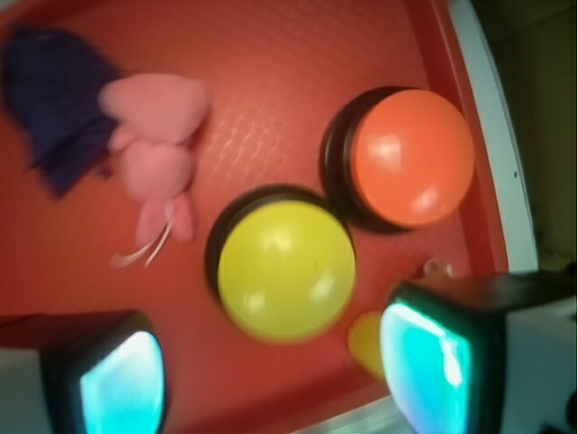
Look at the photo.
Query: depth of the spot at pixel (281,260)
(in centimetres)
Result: 14.0
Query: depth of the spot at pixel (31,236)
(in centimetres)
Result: 16.0
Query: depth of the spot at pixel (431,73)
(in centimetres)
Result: 17.8
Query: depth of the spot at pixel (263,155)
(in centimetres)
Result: 17.3
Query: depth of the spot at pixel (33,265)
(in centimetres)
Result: 16.1
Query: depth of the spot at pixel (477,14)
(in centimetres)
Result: 18.4
